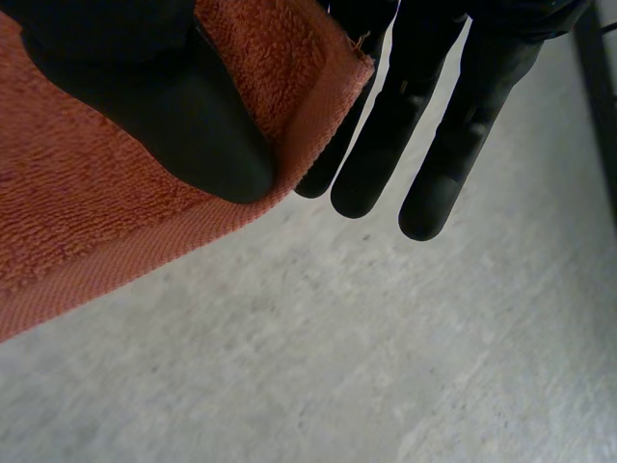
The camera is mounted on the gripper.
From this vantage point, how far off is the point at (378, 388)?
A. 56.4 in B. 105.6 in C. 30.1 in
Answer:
C. 30.1 in
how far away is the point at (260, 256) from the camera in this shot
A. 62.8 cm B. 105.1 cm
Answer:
A. 62.8 cm
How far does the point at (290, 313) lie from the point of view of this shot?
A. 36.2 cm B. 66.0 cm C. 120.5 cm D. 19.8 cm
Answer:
B. 66.0 cm
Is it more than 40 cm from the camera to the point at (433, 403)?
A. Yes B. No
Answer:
A. Yes
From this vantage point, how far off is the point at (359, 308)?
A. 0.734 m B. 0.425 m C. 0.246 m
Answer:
A. 0.734 m
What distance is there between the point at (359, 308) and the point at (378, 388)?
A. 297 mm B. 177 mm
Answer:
B. 177 mm
